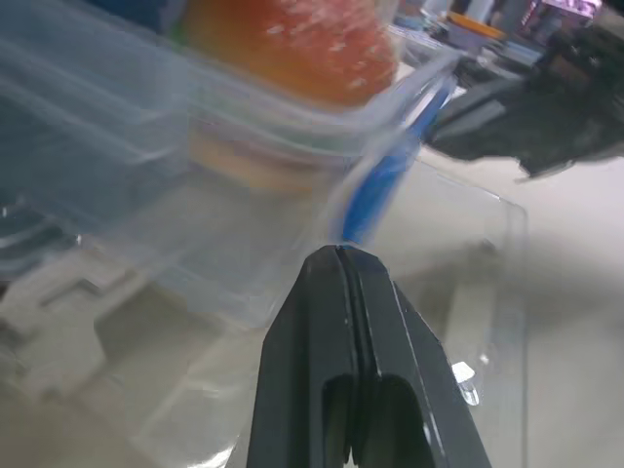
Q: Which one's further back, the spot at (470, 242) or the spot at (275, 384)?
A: the spot at (470, 242)
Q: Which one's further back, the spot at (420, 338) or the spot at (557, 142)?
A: the spot at (557, 142)
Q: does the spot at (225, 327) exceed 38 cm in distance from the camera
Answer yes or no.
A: no
